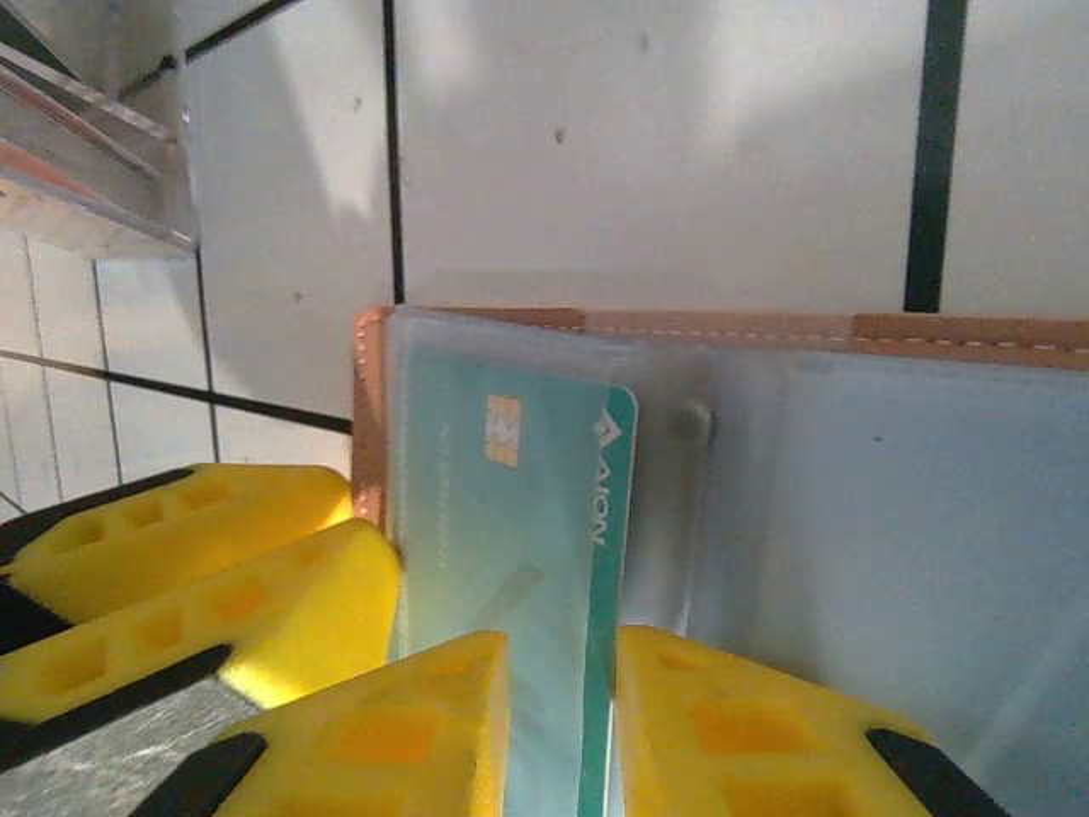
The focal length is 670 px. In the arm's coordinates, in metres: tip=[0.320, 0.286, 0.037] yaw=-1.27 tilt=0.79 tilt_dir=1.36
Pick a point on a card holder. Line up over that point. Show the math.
Card holder: at (902, 513)
Where the gripper would land: (584, 649)
Gap right in the image ≈ 0.040 m
Gap up in the image ≈ 0.024 m
Image right, in the arm's axes = (cos(yaw), sin(yaw)) = (cos(-1.27), sin(-1.27)) = (0.296, -0.955)
Image up, in the arm's axes = (-sin(yaw), cos(yaw)) = (0.955, 0.296)
Move = gap right × image right + gap up × image up = 0.040 × (0.296, -0.955) + 0.024 × (0.955, 0.296) = (0.035, -0.031) m
Goal = tip + move = (0.320, 0.286) + (0.035, -0.031) = (0.355, 0.255) m
Distance to move = √(0.035² + (-0.031)²) = 0.047 m
Lined up before moving (within 0.02 m)? 0.047 ≥ 0.02, so no
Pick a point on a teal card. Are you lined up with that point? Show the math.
Teal card: at (513, 545)
Where the gripper would land: (584, 649)
Gap right in the image ≈ -0.015 m
Gap up in the image ≈ 0.012 m
Image right, in the arm's axes = (cos(yaw), sin(yaw)) = (cos(-1.27), sin(-1.27)) = (0.296, -0.955)
Image up, in the arm's axes = (-sin(yaw), cos(yaw)) = (0.955, 0.296)
Move = gap right × image right + gap up × image up = -0.015 × (0.296, -0.955) + 0.012 × (0.955, 0.296) = (0.007, 0.018) m
Goal = tip + move = (0.320, 0.286) + (0.007, 0.018) = (0.327, 0.304) m
Distance to move = √(0.007² + 0.018²) = 0.019 m
Lined up (within 0.02 m)? 0.019 < 0.02, so yes
